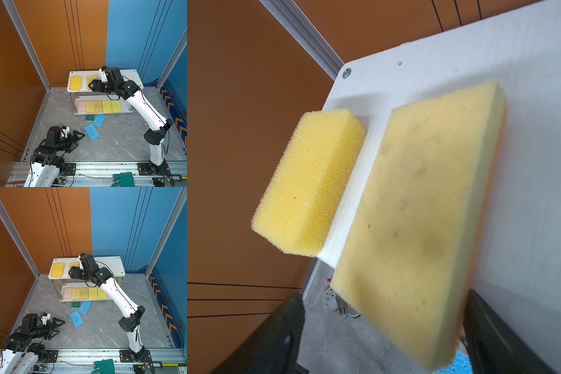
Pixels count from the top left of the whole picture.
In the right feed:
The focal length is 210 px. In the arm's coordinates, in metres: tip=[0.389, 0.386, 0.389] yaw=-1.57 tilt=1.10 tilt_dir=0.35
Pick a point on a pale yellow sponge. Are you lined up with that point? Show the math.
Pale yellow sponge: at (417, 220)
Going straight down, the gripper lands at: (386, 301)
Offset right in the image ≈ 0.020 m
Offset up in the image ≈ 0.032 m
Image right, in the arm's axes = (cos(yaw), sin(yaw)) = (cos(-1.57), sin(-1.57)) = (0.001, -1.000)
Image up, in the arm's axes = (-sin(yaw), cos(yaw)) = (1.000, 0.001)
Move = offset right * image right + offset up * image up = 0.020 * (0.001, -1.000) + 0.032 * (1.000, 0.001) = (0.032, -0.020) m
Target = tip + move = (0.389, 0.386) + (0.032, -0.020) = (0.421, 0.366) m
Distance to move = sqrt(0.032^2 + (-0.020)^2) = 0.038 m
Lined up (within 0.02 m)? 0.038 >= 0.02, so no
